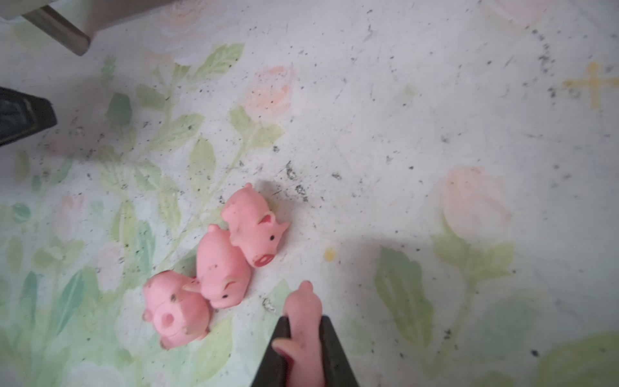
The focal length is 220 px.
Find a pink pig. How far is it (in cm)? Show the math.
Pixel: (256, 231)
Opposite edges: (227, 200), (276, 250)
Size in pixels = √((276 − 227)² + (250 − 200)²) = 70 px
Real size ≈ 4.2 cm
Depth = focal length × real size ÷ size in pixels = 220 × 4.2 ÷ 70 = 13.2 cm
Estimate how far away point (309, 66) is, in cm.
17.1
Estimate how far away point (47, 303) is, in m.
0.195
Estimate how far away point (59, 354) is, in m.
0.182
